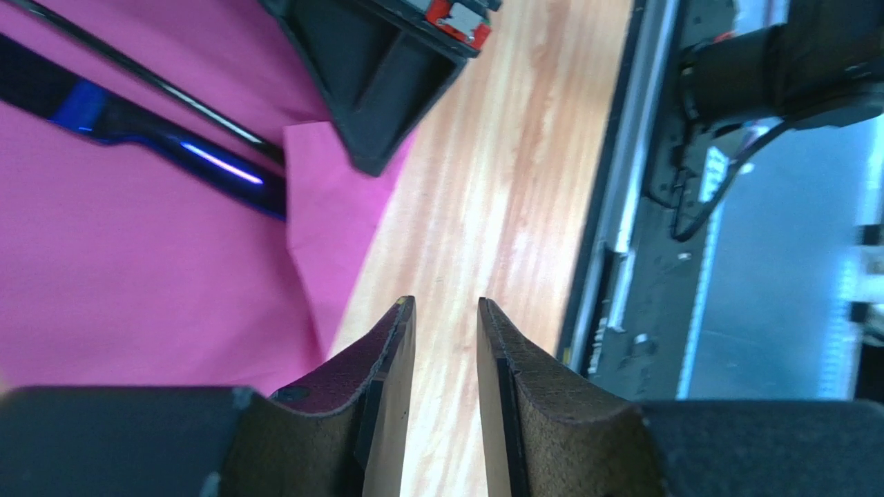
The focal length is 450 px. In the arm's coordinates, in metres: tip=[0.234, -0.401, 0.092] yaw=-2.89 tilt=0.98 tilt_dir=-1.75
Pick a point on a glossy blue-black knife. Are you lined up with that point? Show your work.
Glossy blue-black knife: at (41, 87)
Going straight down, the gripper lands at: (357, 287)
Gap right in the image ≈ -0.115 m
Gap up in the image ≈ 0.074 m
Image right, in the arm's axes = (cos(yaw), sin(yaw)) = (cos(-2.89), sin(-2.89)) = (-0.969, -0.249)
Image up, in the arm's axes = (-sin(yaw), cos(yaw)) = (0.249, -0.969)
Move = gap right × image right + gap up × image up = -0.115 × (-0.969, -0.249) + 0.074 × (0.249, -0.969) = (0.130, -0.043) m
Target = tip + move = (0.234, -0.401) + (0.130, -0.043) = (0.364, -0.444) m
Length of the move = √(0.130² + (-0.043)²) = 0.137 m
Lined up (within 0.02 m)? 0.137 ≥ 0.02, so no
